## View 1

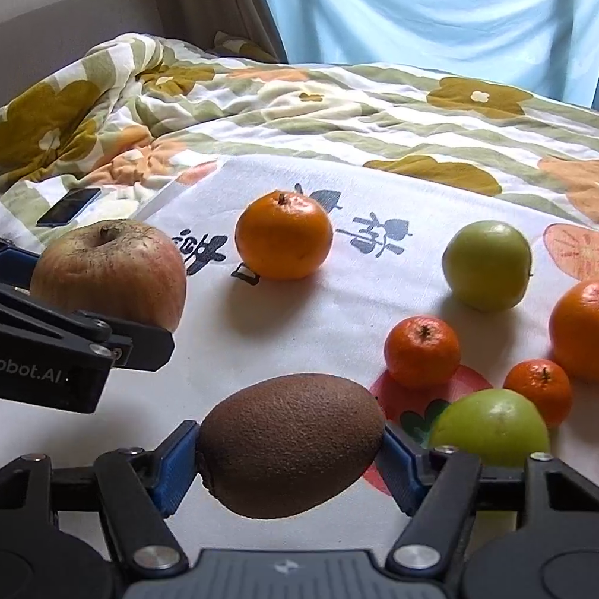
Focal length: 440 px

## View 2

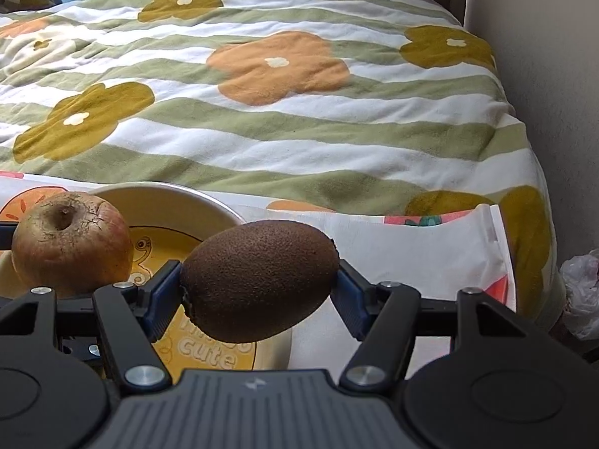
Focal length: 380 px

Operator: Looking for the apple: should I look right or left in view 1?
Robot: Left
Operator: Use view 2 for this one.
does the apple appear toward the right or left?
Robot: Left
